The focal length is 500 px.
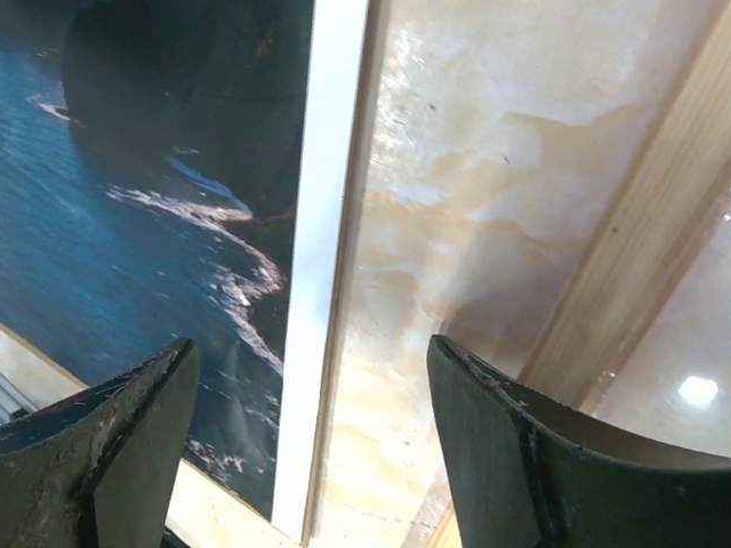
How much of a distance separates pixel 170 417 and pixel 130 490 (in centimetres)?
2.6

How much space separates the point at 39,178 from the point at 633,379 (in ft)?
0.862

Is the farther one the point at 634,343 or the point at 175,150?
the point at 175,150

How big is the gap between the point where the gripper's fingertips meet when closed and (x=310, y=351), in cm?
2.9

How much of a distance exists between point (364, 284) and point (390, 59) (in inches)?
2.58

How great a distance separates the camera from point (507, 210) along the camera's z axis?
126 millimetres

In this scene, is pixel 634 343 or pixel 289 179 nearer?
pixel 634 343

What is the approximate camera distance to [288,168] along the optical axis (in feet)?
0.500

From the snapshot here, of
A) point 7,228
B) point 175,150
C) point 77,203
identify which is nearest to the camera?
point 175,150

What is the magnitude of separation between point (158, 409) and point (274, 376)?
8.6cm

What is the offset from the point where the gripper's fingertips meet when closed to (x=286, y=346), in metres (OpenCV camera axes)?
(-0.014, 0.005, 0.034)

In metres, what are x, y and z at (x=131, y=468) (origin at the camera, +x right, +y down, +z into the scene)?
(-0.046, 0.038, 0.093)

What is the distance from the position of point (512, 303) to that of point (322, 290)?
0.198ft

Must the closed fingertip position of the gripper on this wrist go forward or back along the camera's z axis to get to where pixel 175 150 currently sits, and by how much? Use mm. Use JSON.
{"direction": "forward", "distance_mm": 27}

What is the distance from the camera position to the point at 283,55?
13.9 cm

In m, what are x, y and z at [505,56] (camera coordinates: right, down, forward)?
(0.031, -0.049, 0.113)

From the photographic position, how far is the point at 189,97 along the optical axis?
0.534 feet

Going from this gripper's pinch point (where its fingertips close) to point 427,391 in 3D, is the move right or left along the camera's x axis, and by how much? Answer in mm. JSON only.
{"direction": "right", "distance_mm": 36}

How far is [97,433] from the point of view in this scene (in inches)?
3.09

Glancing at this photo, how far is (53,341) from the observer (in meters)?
0.290

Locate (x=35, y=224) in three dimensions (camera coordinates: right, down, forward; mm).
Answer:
(-177, -27, 251)

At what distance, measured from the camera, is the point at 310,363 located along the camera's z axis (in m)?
0.179

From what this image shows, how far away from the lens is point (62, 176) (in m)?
0.220

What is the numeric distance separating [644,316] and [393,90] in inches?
3.22

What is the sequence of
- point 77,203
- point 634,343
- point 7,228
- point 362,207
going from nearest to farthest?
point 634,343, point 362,207, point 77,203, point 7,228

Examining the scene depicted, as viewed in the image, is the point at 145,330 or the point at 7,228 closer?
the point at 145,330

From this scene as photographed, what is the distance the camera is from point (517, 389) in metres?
0.103
